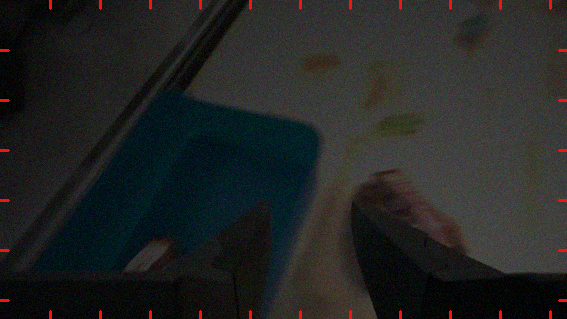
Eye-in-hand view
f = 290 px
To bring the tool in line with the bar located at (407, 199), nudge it right.
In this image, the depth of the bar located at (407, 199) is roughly 244 mm.
